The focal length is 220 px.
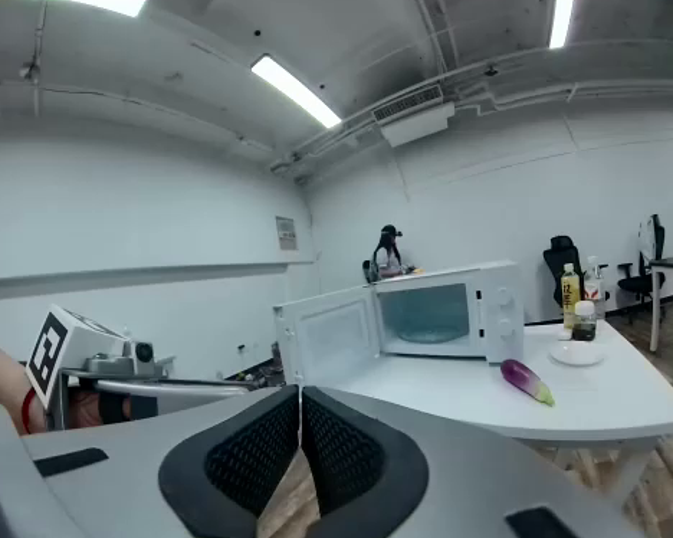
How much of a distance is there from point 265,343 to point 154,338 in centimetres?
140.9

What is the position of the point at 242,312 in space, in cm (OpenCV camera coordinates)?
(-114.2, 53.8, 245.1)

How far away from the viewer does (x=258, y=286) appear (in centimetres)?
272.7

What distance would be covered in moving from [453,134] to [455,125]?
0.470ft

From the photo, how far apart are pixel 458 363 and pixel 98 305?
2377 millimetres

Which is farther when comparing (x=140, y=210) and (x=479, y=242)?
(x=479, y=242)

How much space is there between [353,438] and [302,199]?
408.3cm

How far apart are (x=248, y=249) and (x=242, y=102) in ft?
5.921

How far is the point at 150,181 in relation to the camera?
163.8cm

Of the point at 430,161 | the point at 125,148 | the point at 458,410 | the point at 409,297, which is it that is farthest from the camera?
the point at 430,161

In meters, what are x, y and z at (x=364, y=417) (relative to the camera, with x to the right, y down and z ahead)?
(0.012, 0.056, 0.073)

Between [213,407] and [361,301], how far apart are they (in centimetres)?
61.9

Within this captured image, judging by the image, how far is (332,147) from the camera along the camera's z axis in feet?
10.323

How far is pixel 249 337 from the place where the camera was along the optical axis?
2485mm

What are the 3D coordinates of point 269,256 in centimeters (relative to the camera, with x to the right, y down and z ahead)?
(-93.6, -17.8, 295.3)

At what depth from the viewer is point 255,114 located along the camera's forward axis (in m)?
2.260

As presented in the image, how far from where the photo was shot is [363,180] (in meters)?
3.425

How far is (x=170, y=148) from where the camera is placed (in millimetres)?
1846

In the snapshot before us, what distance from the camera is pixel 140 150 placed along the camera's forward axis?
1.544 metres

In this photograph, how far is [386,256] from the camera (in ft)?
8.958

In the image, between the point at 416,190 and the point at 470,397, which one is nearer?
the point at 470,397

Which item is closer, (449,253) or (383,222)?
(449,253)

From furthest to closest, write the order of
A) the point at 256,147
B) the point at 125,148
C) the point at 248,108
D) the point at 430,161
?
the point at 430,161, the point at 256,147, the point at 248,108, the point at 125,148
